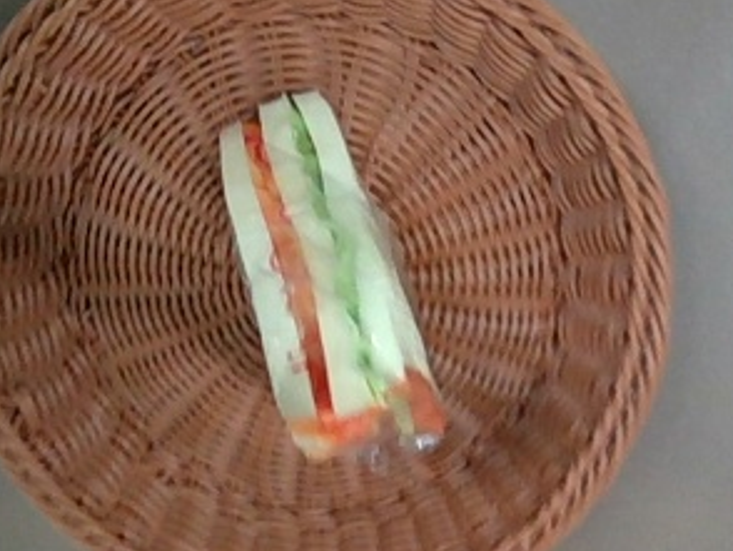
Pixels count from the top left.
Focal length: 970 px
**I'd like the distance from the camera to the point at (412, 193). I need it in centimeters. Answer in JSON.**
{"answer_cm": 41.5}

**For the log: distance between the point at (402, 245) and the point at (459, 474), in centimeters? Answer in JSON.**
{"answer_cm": 10.6}

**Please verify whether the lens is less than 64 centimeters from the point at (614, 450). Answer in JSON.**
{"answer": true}

